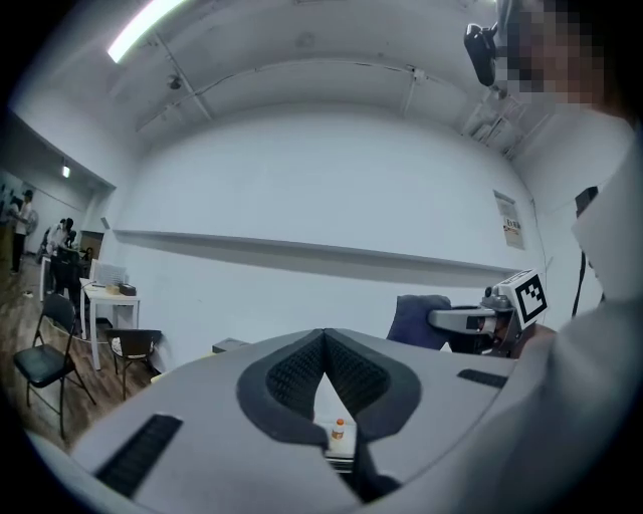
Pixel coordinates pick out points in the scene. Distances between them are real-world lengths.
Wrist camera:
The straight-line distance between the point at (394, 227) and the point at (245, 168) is 117.4 cm.
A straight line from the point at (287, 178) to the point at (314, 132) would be 54.7 cm long.
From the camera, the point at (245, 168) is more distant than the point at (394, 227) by 15.1 cm.
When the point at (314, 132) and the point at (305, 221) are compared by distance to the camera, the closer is the point at (305, 221).
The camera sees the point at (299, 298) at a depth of 95.5 cm.
